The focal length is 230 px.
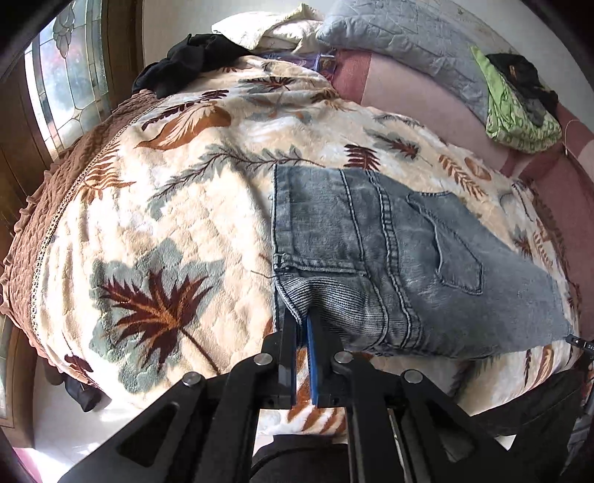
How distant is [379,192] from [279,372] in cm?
19.4

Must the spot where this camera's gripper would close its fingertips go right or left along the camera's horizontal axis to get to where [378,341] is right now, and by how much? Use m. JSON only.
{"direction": "right", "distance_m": 0.051}

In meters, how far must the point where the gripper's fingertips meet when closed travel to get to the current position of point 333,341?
0.042

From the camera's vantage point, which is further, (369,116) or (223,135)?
(369,116)

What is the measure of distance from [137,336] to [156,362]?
2.6 centimetres

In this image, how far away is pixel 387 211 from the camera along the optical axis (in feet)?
0.648

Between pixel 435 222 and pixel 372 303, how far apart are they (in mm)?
143

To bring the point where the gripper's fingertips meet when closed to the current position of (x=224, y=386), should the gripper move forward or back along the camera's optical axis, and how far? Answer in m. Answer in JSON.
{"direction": "back", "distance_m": 0.063}

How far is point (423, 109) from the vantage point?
50.6cm

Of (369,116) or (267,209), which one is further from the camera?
(369,116)

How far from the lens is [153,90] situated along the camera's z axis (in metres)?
0.367

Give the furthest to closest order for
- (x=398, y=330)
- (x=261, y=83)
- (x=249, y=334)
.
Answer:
(x=261, y=83)
(x=249, y=334)
(x=398, y=330)

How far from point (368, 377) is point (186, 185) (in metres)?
0.247

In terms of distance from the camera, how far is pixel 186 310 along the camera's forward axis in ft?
0.517

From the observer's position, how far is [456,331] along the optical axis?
0.146 metres

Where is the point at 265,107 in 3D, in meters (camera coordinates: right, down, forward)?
(-0.056, -0.272, 0.352)

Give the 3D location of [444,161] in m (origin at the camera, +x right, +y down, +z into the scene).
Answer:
(0.337, -0.214, 0.406)

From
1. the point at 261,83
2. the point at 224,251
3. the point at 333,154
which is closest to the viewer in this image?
the point at 224,251

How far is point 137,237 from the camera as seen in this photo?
17.6 cm

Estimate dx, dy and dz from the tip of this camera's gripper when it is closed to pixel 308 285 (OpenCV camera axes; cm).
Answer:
(0.7, -1.7, 0.1)

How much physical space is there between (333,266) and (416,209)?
0.428 ft

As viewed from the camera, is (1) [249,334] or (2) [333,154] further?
(2) [333,154]

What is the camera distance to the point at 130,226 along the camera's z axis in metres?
0.180

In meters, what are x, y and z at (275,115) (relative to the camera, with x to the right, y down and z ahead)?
(-0.037, -0.254, 0.356)

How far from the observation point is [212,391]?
0.211 feet

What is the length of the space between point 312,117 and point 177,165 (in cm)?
25.5

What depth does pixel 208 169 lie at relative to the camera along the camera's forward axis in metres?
0.236
